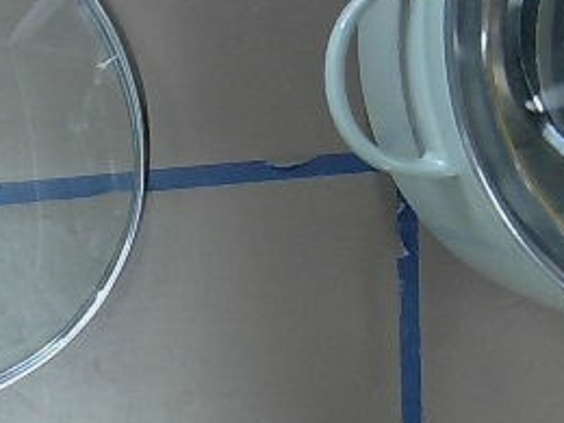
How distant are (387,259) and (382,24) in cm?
13.7

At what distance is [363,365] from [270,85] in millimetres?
139

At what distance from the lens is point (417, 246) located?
0.486m

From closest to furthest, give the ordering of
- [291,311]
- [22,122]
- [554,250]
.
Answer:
1. [554,250]
2. [22,122]
3. [291,311]

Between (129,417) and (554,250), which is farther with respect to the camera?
(129,417)

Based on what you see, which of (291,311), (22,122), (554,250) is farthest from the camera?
(291,311)

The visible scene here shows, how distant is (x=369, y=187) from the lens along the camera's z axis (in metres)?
0.479

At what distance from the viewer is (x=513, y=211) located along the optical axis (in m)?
0.352

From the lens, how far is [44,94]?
45.0cm

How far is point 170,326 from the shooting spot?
47.4 cm

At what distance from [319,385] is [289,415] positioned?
0.021 m

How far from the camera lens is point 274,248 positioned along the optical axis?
1.563ft

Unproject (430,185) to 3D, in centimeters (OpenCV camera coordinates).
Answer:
(5.5, -0.9, 39.3)

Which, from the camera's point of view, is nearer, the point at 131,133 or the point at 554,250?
the point at 554,250

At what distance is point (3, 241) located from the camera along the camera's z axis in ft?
1.495

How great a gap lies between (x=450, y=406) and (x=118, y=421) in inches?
6.31

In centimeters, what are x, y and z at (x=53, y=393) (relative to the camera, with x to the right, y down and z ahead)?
(-10.8, 8.6, 47.0)

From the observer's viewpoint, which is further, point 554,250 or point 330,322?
point 330,322

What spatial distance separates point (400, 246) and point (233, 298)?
8.1 centimetres

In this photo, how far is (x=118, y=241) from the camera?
463 millimetres

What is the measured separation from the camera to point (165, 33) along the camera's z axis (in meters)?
0.457

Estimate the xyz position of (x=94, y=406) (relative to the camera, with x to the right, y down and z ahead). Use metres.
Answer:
(-0.089, 0.093, 0.474)
